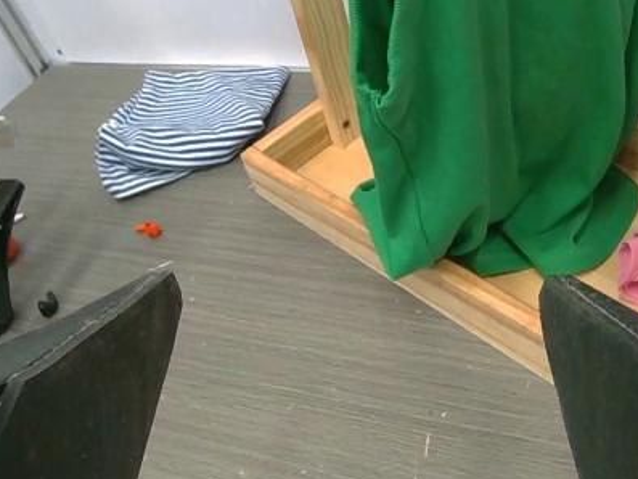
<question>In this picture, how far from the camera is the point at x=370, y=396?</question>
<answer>The depth of the point at x=370, y=396 is 46.2 cm.</answer>
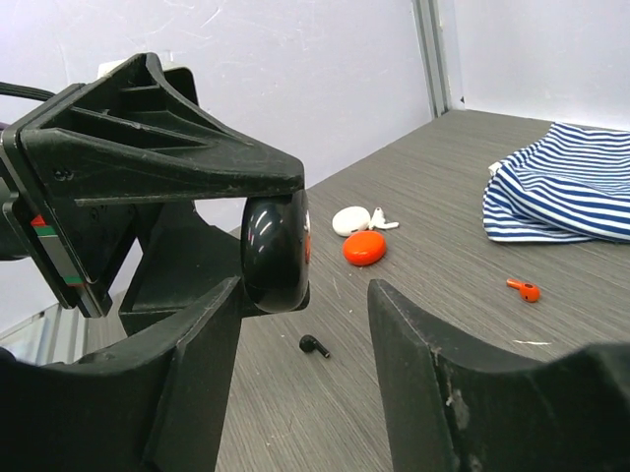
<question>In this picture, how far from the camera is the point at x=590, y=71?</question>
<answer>The depth of the point at x=590, y=71 is 50.3 cm.</answer>
